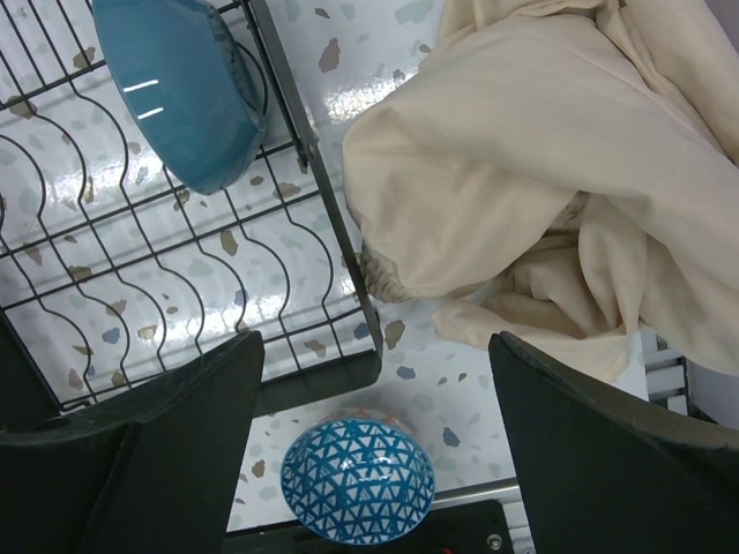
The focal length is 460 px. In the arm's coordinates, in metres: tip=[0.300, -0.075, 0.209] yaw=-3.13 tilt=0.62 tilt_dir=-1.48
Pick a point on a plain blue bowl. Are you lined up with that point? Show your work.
Plain blue bowl: at (173, 57)
Going straight down, the gripper lands at: (388, 257)
Error right in the image ≈ -0.099 m
Error up in the image ≈ 0.104 m
Image right, in the arm's axes = (cos(yaw), sin(yaw)) = (cos(-3.13), sin(-3.13)) = (-1.000, -0.012)
Image up, in the arm's axes = (-sin(yaw), cos(yaw)) = (0.012, -1.000)
Move = error right × image right + error up × image up = -0.099 × (-1.000, -0.012) + 0.104 × (0.012, -1.000) = (0.100, -0.103) m
New position = tip + move = (0.300, -0.075) + (0.100, -0.103) = (0.400, -0.178) m
Distance to move = √(0.100² + (-0.103)²) = 0.144 m
Lined up (within 0.02 m)? 0.144 ≥ 0.02, so no
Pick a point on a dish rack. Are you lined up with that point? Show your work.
Dish rack: at (132, 274)
Going straight down, the gripper lands at: (388, 257)
Error right in the image ≈ -0.207 m
Error up in the image ≈ -0.031 m
Image right, in the arm's axes = (cos(yaw), sin(yaw)) = (cos(-3.13), sin(-3.13)) = (-1.000, -0.012)
Image up, in the arm's axes = (-sin(yaw), cos(yaw)) = (0.012, -1.000)
Move = error right × image right + error up × image up = -0.207 × (-1.000, -0.012) + (-0.031) × (0.012, -1.000) = (0.207, 0.033) m
New position = tip + move = (0.300, -0.075) + (0.207, 0.033) = (0.507, -0.042) m
Distance to move = √(0.207² + 0.033²) = 0.210 m
Lined up (within 0.02 m)? 0.210 ≥ 0.02, so no
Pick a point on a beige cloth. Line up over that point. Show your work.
Beige cloth: at (543, 100)
Going straight down, the gripper lands at: (388, 257)
Error right in the image ≈ 0.074 m
Error up in the image ≈ 0.084 m
Image right, in the arm's axes = (cos(yaw), sin(yaw)) = (cos(-3.13), sin(-3.13)) = (-1.000, -0.012)
Image up, in the arm's axes = (-sin(yaw), cos(yaw)) = (0.012, -1.000)
Move = error right × image right + error up × image up = 0.074 × (-1.000, -0.012) + 0.084 × (0.012, -1.000) = (-0.073, -0.085) m
New position = tip + move = (0.300, -0.075) + (-0.073, -0.085) = (0.227, -0.160) m
Distance to move = √((-0.073)² + (-0.085)²) = 0.112 m
Lined up to begin with (within 0.02 m)? 0.112 ≥ 0.02, so no
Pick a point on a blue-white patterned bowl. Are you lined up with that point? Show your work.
Blue-white patterned bowl: at (358, 476)
Going straight down, the gripper lands at: (388, 257)
Error right in the image ≈ -0.026 m
Error up in the image ≈ -0.207 m
Image right, in the arm's axes = (cos(yaw), sin(yaw)) = (cos(-3.13), sin(-3.13)) = (-1.000, -0.012)
Image up, in the arm's axes = (-sin(yaw), cos(yaw)) = (0.012, -1.000)
Move = error right × image right + error up × image up = -0.026 × (-1.000, -0.012) + (-0.207) × (0.012, -1.000) = (0.024, 0.207) m
New position = tip + move = (0.300, -0.075) + (0.024, 0.207) = (0.324, 0.132) m
Distance to move = √(0.024² + 0.207²) = 0.208 m
Lined up (within 0.02 m)? 0.208 ≥ 0.02, so no
